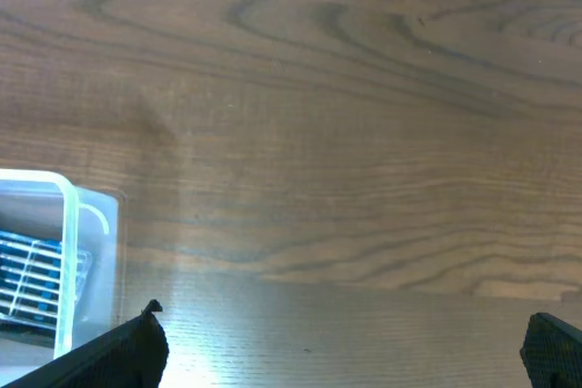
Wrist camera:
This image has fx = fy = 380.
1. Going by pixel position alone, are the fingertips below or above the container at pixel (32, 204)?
below
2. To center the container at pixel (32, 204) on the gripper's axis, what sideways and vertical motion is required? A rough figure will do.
29 centimetres to the left, 7 centimetres down
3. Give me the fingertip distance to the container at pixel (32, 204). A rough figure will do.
38 centimetres
